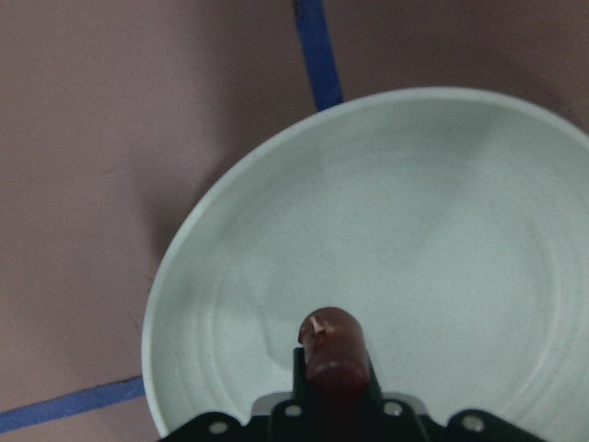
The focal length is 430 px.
From this vantage point, how far off is the point at (63, 109)? Measure in centimetres.
14.5 cm.
how far away is the point at (416, 225) from the camera in this shot
Measure in centimetres.
16.8 cm.
The point at (557, 331) and the point at (189, 152): which is further from the camera?
The point at (557, 331).
Order the point at (368, 17) and the point at (121, 422) by distance to the camera: which is closest?
The point at (368, 17).
Need depth of the point at (306, 110) from the camera. Measure in centimetres.
15.3 cm.
distance the point at (306, 110) and the point at (557, 331)
Measure in centimetres.
14.6 cm.
How far does the point at (121, 422) sit from the point at (368, 17)? Measure in centimetres.
19.4 cm.
